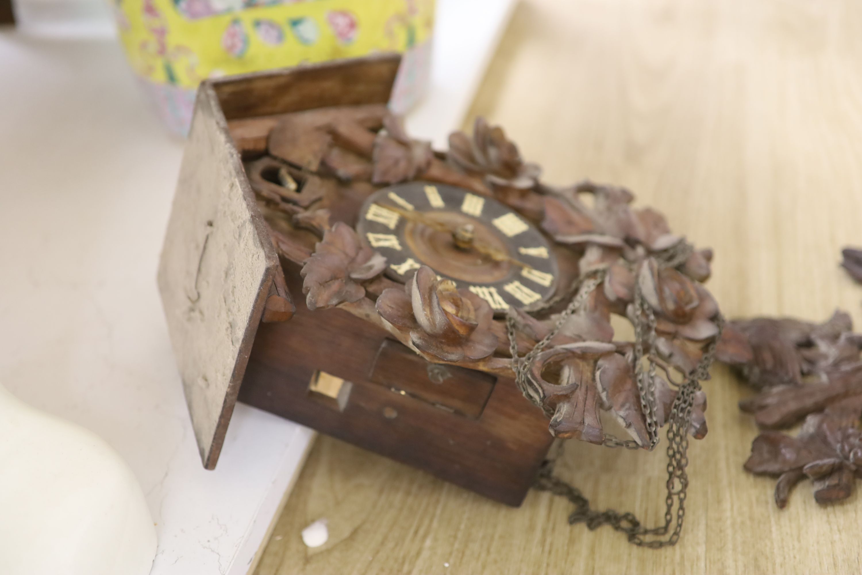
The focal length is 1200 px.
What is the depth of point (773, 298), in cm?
81.6
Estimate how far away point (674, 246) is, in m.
0.674
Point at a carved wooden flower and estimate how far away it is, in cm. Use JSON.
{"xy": [440, 317], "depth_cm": 54.3}
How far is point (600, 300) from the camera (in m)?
0.626
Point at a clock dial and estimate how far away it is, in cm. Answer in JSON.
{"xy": [459, 242], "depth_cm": 63.9}
